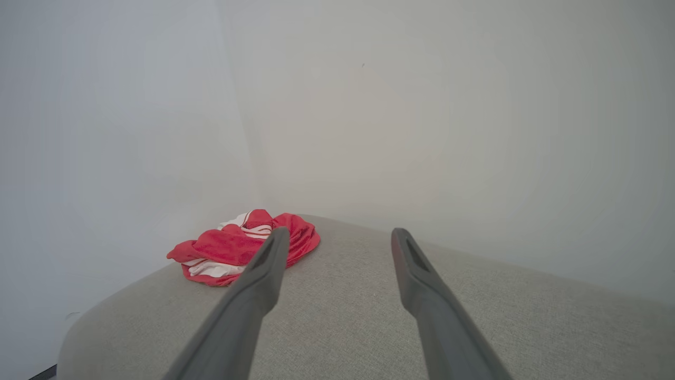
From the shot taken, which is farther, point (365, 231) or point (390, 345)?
point (365, 231)

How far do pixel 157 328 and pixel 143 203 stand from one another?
638 mm

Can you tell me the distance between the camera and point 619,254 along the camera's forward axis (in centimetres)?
42.6

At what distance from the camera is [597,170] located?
0.414 meters

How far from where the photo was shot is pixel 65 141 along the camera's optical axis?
67.7 centimetres

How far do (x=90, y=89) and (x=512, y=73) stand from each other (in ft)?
3.343

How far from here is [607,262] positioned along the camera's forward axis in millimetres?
440

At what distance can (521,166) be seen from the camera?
480 mm

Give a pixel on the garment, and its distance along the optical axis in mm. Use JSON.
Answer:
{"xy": [242, 248], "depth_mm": 419}

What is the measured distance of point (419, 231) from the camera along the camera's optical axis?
0.657m

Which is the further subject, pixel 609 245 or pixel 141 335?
pixel 609 245

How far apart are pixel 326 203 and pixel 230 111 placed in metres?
0.534

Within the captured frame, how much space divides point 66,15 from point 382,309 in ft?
3.314

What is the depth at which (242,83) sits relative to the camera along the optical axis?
953 mm

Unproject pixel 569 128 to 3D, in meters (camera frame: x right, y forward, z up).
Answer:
(0.383, 0.420, 0.098)

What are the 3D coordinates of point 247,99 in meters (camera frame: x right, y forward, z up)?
(-0.329, 0.965, 0.327)

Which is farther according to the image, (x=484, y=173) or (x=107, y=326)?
(x=484, y=173)

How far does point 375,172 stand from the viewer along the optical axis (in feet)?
2.249
